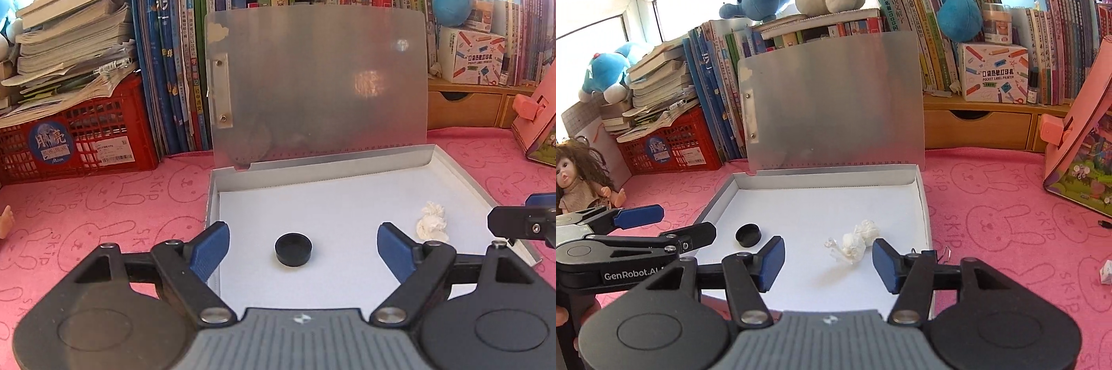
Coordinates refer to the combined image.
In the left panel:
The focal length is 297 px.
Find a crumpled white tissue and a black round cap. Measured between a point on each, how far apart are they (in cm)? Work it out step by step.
Crumpled white tissue: pixel (432, 222), depth ≈ 27.4 cm
Black round cap: pixel (293, 249), depth ≈ 26.2 cm
Offset in the image plane ≈ 13.9 cm
Depth offset = 27.4 − 26.2 = 1.2 cm
Straight-line distance = √(offset in the image plane² + depth offset²) = √(13.9² + 1.2²) = 14.0 cm
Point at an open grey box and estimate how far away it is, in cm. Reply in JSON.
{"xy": [212, 202], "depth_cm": 29.7}
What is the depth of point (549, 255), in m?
0.24
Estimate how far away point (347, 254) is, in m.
0.27
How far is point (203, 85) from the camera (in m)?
0.39
